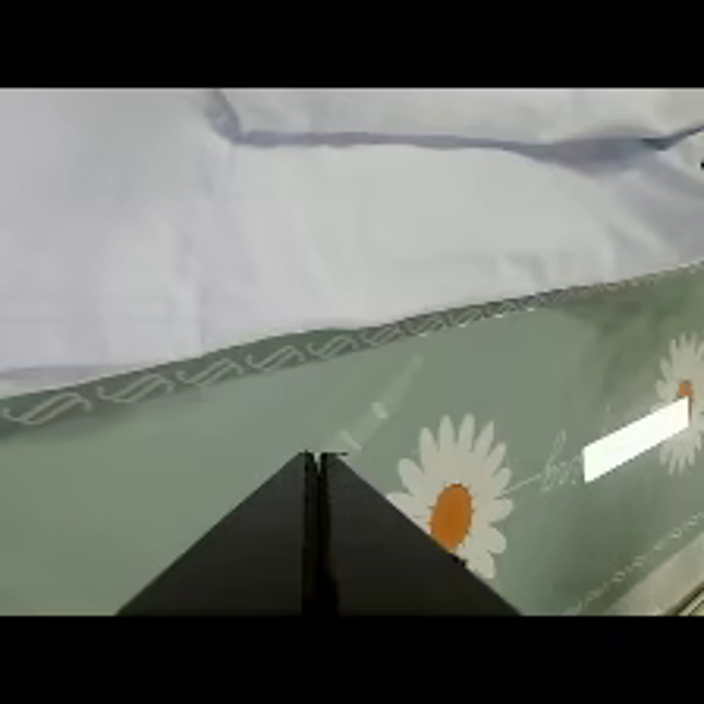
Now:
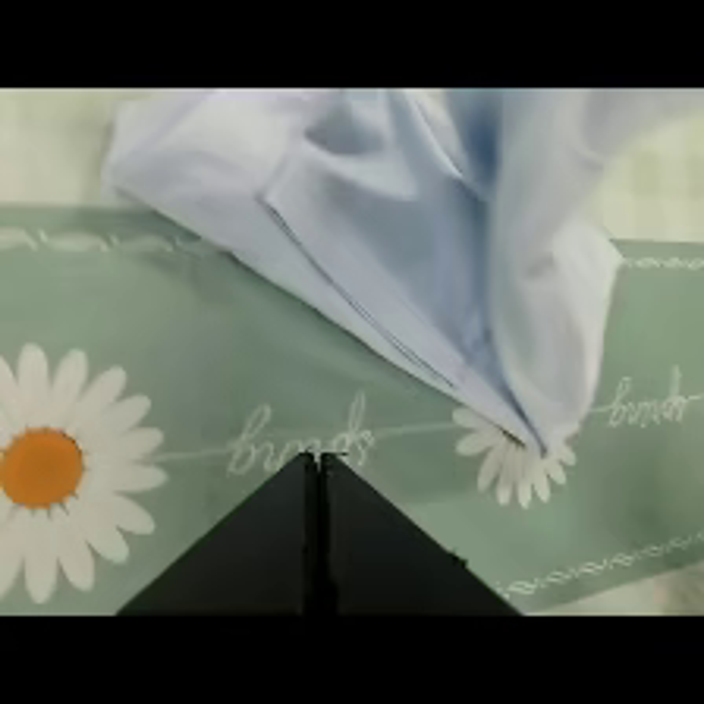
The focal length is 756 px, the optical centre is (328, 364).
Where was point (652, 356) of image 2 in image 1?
[586, 400]
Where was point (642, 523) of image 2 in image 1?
[564, 587]
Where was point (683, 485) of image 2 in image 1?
[603, 532]
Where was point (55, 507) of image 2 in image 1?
out of view
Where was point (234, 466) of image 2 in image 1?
out of view
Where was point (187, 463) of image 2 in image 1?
out of view
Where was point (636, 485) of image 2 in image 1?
[561, 549]
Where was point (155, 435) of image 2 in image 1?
out of view
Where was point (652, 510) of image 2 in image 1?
[573, 570]
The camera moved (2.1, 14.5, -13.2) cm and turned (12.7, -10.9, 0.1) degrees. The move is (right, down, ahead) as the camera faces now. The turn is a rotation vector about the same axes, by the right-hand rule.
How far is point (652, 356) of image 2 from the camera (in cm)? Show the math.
Match in image 1: (586, 400)
Lens distortion: small
With the camera's turn undone = (586, 400) rotated by (-12.7, 10.9, -0.1) degrees = (775, 584)
Disparity in y = 584 - 356 = 228 px
Pixels from centre = 584 - 364 = 220 px
Depth = (focal length * move down - pixels from centre * move ahead) / disparity = (756 * 14.5 - 220 * (-13.2)) / 228 = (10962 - (-2904)) / 228 = 13866 / 228 = 60.8 cm
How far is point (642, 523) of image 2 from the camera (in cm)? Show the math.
Match in image 1: (564, 587)
Lens distortion: small
With the camera's turn undone = (564, 587) rotated by (-12.7, 10.9, -0.1) degrees = (771, 816)
Disparity in y = 816 - 523 = 293 px
Pixels from centre = 816 - 364 = 452 px
Depth = (focal length * move down - pixels from centre * move ahead) / disparity = (756 * 14.5 - 452 * (-13.2)) / 293 = (10962 - (-5966.4)) / 293 = 16928.4 / 293 = 57.8 cm
